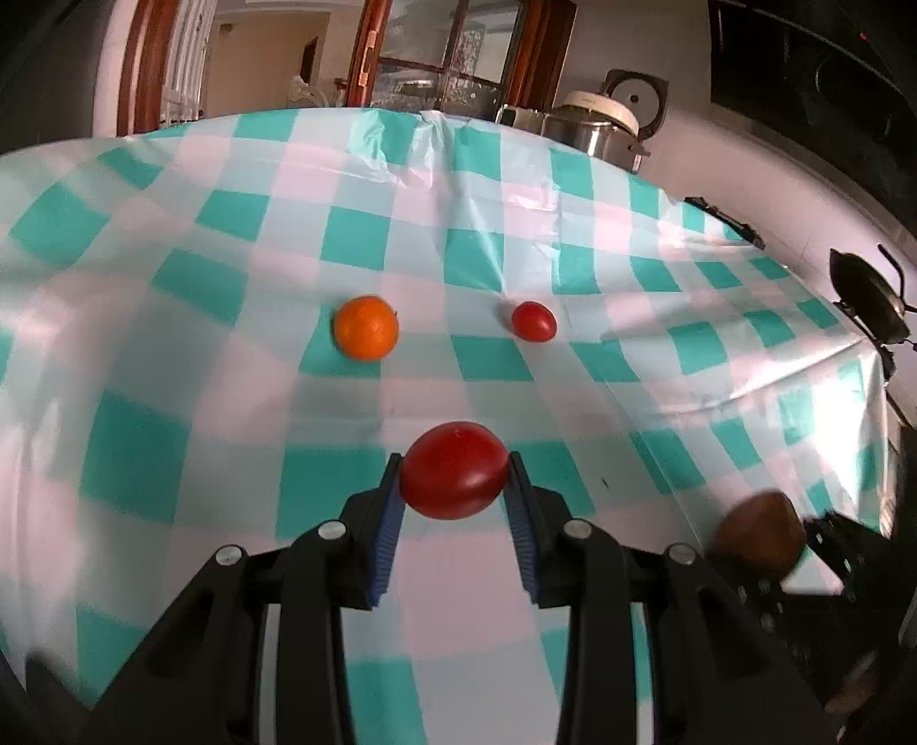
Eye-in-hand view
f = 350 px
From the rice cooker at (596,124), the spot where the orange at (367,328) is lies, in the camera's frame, 438 millimeters left, 655 millimeters down and 499 millimeters back.
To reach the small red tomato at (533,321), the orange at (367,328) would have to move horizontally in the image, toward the right.
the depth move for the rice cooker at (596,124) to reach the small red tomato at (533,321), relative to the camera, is closer
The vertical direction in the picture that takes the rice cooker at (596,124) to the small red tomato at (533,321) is down.
